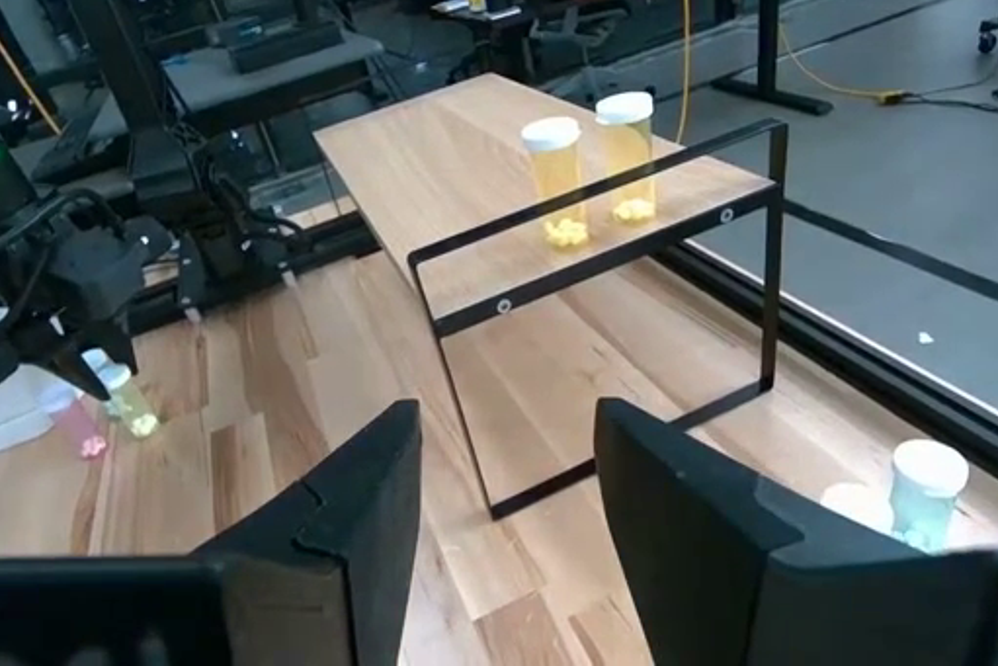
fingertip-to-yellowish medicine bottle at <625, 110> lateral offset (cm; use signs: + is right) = 6.8
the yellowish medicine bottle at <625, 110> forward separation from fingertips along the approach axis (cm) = 21.7
